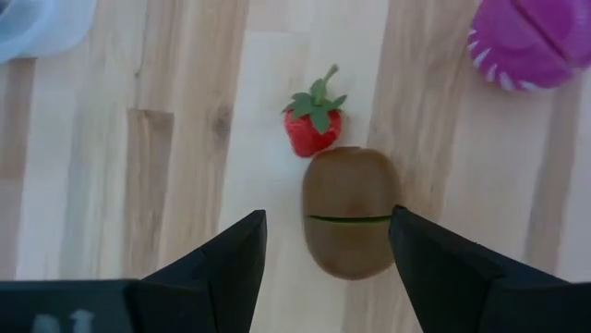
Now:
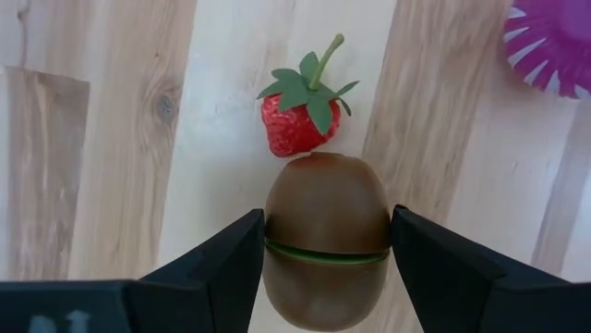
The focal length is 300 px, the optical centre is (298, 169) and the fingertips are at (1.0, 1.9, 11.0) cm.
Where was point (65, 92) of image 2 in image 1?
[159, 122]
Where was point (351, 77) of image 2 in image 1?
[352, 94]
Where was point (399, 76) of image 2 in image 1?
[390, 89]
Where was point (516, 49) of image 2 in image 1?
[474, 57]
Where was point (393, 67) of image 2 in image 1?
[385, 83]
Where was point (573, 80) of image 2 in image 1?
[518, 77]
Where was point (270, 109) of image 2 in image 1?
[288, 122]
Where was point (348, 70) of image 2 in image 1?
[350, 89]
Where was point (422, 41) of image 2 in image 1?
[407, 61]
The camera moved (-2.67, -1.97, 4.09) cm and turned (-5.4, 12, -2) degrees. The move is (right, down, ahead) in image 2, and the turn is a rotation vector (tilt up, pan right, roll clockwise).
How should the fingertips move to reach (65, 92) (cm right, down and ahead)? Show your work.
Same point in image 1: (159, 122)
Lens distortion: small
With the camera's turn undone = (159, 122) rotated by (5.4, -12, 2) degrees = (71, 77)
Disparity in y = 77 - 92 = -15 px
Pixels from centre = 77 - 169 = -92 px
Depth = (focal length * move down - pixels from centre * move ahead) / disparity = (300 * (-1.97) - (-92) * 4.09) / (-15) = (-591 - (-376.28)) / (-15) = -214.72 / (-15) = 14.3 cm
Right of the camera ~ -11.3 cm
Down from the camera ~ -3.7 cm
From the fingertips = (right, down, depth) - fingertips = (-11.3, -3.7, 14.3) - (1.0, 1.9, 11.0) = (-12.3, -5.6, 3.3) cm
If I closed now, would that point be between the fingertips? no
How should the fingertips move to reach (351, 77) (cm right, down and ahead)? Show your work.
Same point in image 1: (352, 94)
Lens distortion: small
With the camera's turn undone = (352, 94) rotated by (5.4, -12, 2) degrees = (292, 65)
Disparity in x = 292 - 351 = -59 px
Pixels from centre = 292 - 298 = -6 px
Depth = (focal length * move right - pixels from centre * move ahead) / disparity = (300 * (-2.67) - (-6) * 4.09) / (-59) = (-801 - (-24.54)) / (-59) = -776.46 / (-59) = 13.2 cm
Right of the camera = (x - centre x) * depth / focal length = (351 - 298) * 13.2 / 300 = 2.3 cm
Down from the camera = (y - centre y) * depth / focal length = (77 - 169) * 13.2 / 300 = -4.0 cm
From the fingertips = (right, down, depth) - fingertips = (2.3, -4.0, 13.2) - (1.0, 1.9, 11.0) = (1.3, -5.9, 2.2) cm
If I closed now, would that point be between the fingertips? no
